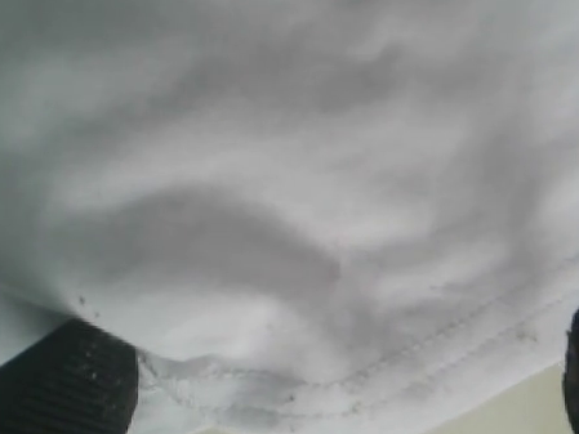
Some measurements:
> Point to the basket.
I don't see the basket anywhere in the frame.
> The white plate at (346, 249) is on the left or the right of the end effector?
There isn't a white plate in this view.
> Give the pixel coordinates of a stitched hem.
(457, 340)
